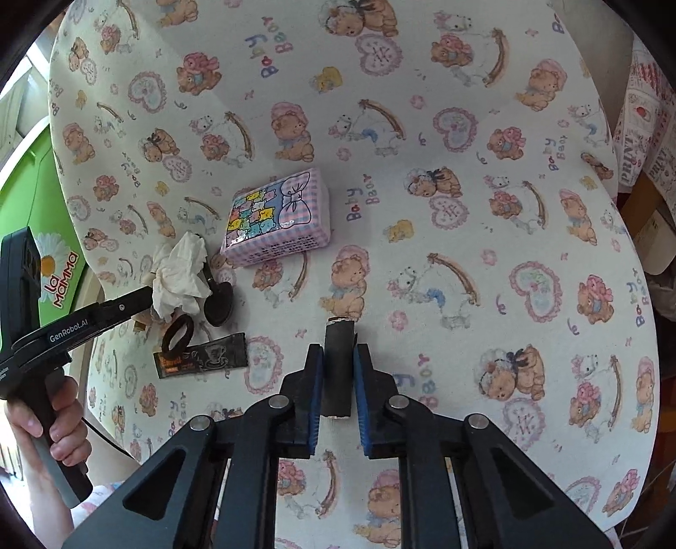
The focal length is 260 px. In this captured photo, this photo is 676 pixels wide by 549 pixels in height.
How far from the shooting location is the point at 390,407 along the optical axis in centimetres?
7.2

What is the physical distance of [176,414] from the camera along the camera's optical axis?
0.151 metres

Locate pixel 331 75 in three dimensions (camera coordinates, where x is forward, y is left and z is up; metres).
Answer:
(0.115, 0.004, 0.121)

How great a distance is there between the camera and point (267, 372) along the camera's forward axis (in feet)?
0.471

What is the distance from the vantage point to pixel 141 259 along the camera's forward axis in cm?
25.0

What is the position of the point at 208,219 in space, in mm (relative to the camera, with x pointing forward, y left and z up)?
(214, 119, 61)

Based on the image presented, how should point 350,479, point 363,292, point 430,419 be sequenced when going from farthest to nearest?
point 363,292
point 350,479
point 430,419

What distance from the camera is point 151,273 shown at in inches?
7.97

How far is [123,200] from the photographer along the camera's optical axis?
19.0 centimetres

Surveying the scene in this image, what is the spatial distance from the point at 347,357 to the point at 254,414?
0.192 ft

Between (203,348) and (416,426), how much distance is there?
0.490 ft

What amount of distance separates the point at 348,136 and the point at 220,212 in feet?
0.426

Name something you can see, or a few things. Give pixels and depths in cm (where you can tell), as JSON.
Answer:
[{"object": "short black roll", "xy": [339, 334], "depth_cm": 12.4}, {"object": "green bin", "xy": [47, 220]}, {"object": "pastel tissue pack", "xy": [277, 220], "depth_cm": 15.3}, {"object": "black sachet", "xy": [203, 357], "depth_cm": 15.6}, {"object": "printed cloth", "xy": [647, 139]}, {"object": "black ring", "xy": [178, 334]}]

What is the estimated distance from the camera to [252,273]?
18.0 centimetres

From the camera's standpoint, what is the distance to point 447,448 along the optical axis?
0.060 m

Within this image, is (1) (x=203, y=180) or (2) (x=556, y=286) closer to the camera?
(2) (x=556, y=286)

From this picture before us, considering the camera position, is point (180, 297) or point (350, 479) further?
point (180, 297)

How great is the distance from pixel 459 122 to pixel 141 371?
33.1 cm
